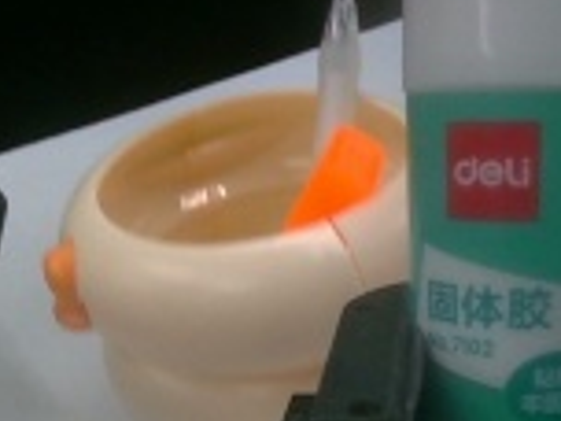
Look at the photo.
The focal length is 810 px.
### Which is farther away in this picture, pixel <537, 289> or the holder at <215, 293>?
The holder at <215, 293>.

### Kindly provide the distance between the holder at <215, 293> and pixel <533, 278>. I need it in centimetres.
9.7 centimeters.

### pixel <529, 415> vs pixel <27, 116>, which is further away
Pixel <27, 116>.

